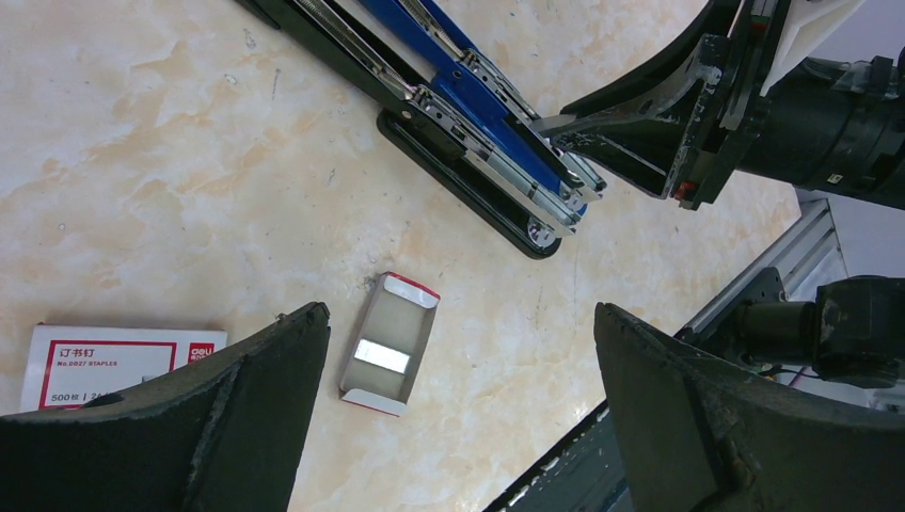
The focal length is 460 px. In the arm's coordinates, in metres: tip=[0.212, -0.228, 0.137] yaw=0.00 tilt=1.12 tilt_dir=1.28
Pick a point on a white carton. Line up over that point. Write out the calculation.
White carton: pixel (89, 362)
Where the gripper would land: (341, 323)
Error right in the picture ≈ -0.107 m
Error up in the picture ≈ -0.018 m
Picture right, in the arm's axes = (cos(yaw), sin(yaw)) = (cos(0.00), sin(0.00)) = (1.000, 0.000)
Picture up, in the arm's axes = (-sin(yaw), cos(yaw)) = (0.000, 1.000)
Move = error right * picture right + error up * picture up = -0.107 * (1.000, 0.000) + (-0.018) * (0.000, 1.000) = (-0.107, -0.018) m
New position = tip + move = (0.212, -0.228) + (-0.107, -0.018) = (0.105, -0.246) m
Length of the move = sqrt((-0.107)^2 + (-0.018)^2) = 0.109 m
Already lined up (within 0.02 m)? 0.109 >= 0.02, so no
